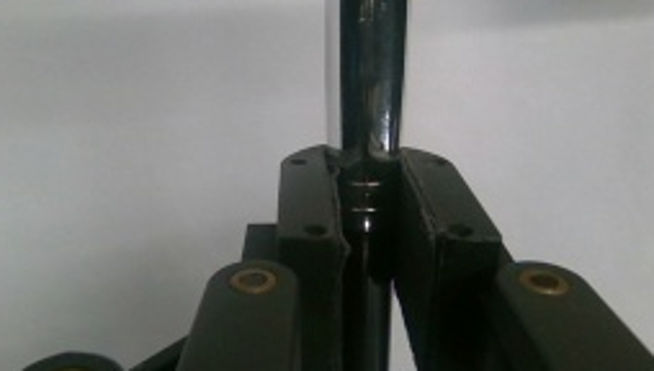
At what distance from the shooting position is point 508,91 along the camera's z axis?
20.6 cm

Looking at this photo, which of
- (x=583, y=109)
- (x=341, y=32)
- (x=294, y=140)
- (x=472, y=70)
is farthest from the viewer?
(x=583, y=109)

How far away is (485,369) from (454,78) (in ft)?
0.445

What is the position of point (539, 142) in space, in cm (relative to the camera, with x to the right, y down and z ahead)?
(7.9, -1.6, 21.2)

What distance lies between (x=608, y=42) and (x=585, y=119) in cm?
3.4

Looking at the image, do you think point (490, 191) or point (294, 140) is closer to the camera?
point (294, 140)

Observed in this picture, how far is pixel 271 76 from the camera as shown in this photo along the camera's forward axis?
0.168 metres

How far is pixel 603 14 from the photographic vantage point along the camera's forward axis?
0.227 m

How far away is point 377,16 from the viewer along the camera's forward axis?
0.258 feet

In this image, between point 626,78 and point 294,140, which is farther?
point 626,78

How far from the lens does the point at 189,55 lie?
0.158 m

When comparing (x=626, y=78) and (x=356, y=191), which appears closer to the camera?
(x=356, y=191)

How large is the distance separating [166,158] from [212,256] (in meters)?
0.031

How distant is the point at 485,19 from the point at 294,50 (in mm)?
75

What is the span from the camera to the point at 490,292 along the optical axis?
0.072 metres

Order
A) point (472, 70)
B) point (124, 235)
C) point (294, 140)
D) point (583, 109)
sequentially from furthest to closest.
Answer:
point (583, 109) > point (472, 70) > point (294, 140) > point (124, 235)

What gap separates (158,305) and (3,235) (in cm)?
4.4

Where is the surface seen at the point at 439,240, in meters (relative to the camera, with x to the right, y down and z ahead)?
(0.015, 0.007, 0.075)

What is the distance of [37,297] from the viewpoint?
0.461ft

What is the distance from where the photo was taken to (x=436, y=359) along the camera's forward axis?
3.16 inches

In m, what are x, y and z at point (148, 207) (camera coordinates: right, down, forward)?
(-0.050, 0.006, 0.152)

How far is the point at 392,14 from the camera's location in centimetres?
7.9

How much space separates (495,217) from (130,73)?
0.132 m
